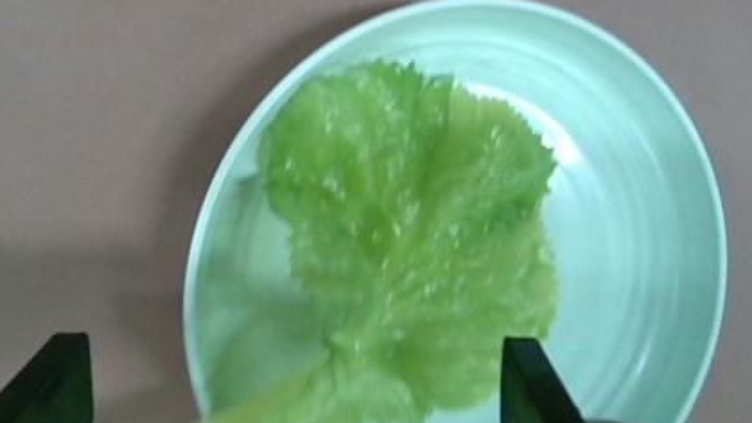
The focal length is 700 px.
**Question:** Is the lettuce at [402, 178] within a radius of 4.6 cm around the gripper fingertips? Write 1 for yes and 0 for no.
**Answer:** 0

